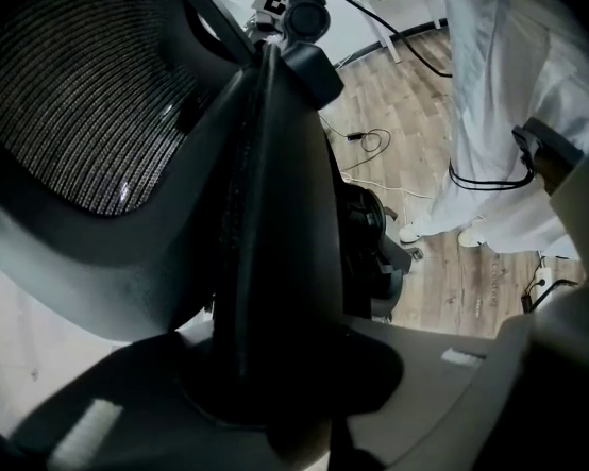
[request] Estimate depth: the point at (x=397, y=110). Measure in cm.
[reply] 98.6 cm.
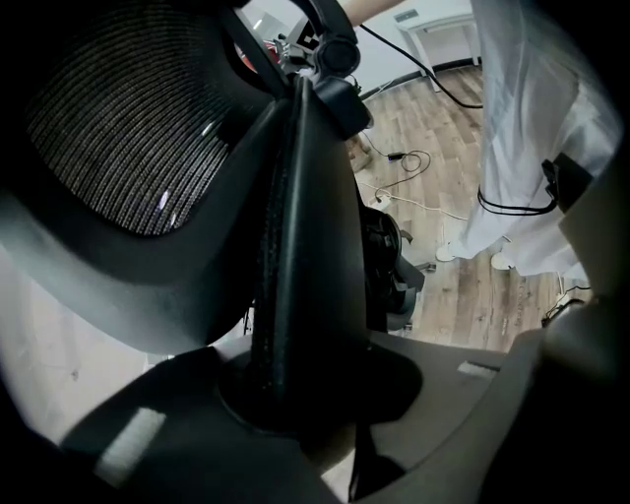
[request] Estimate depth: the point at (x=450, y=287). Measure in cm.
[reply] 68.0 cm.
